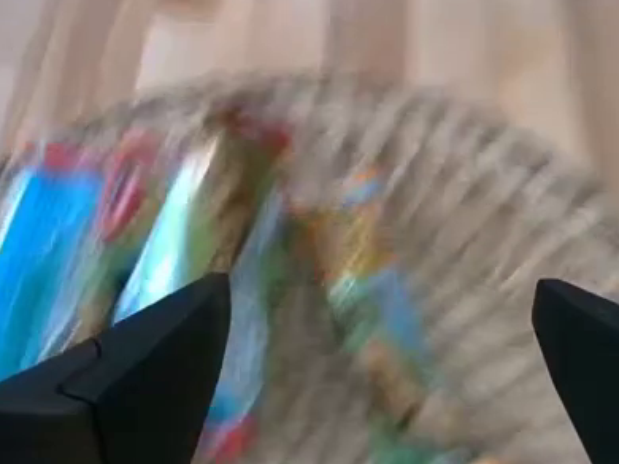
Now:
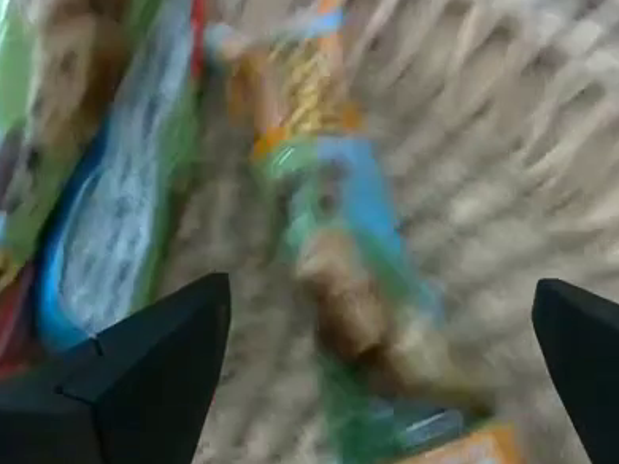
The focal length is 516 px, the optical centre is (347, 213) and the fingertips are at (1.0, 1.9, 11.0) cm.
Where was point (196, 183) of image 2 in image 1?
[282, 294]
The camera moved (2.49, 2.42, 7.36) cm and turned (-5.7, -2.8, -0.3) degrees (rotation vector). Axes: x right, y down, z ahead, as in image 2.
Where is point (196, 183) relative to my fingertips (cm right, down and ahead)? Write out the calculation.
Match in image 1: (282, 294)
Lens distortion: small
Corrected for the turn = (282, 294) rotated by (5.7, 2.8, 0.3) degrees = (308, 241)
Parallax in x = 308 - 196 = 112 px
Pixels from centre = 308 - 347 = -39 px
Depth = (focal length · move right - pixels from centre · move ahead) / parallax = (516 · 2.49 - (-39) · 7.36) / 112 = (1284.84 - (-287.04)) / 112 = 1571.88 / 112 = 14.0 cm
Right of the camera = (x - centre x) · depth / focal length = (196 - 347) · 14.0 / 516 = -4.1 cm
Down from the camera = (y - centre y) · depth / focal length = (183 - 213) · 14.0 / 516 = -0.8 cm
From the fingertips = (right, down, depth) - fingertips = (-4.1, -0.8, 14.0) - (1.0, 1.9, 11.0) = (-5.1, -2.7, 3.0) cm
If I closed now, would that point be between the fingertips? no
